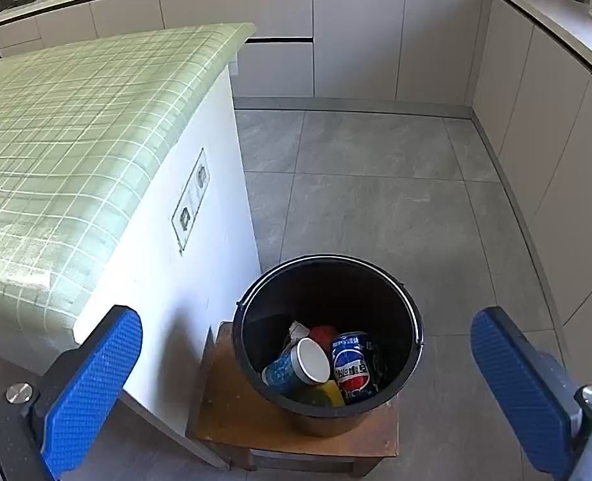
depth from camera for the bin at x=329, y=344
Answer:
approximately 0.590m
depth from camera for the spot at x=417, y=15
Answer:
approximately 1.541m
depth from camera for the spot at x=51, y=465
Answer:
approximately 0.062m
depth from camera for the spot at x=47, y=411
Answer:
approximately 0.066m
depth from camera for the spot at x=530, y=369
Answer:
approximately 0.078m
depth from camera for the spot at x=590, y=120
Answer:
approximately 0.848m
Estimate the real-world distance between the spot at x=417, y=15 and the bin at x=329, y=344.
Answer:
approximately 1.604m
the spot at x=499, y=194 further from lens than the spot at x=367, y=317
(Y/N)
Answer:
Y
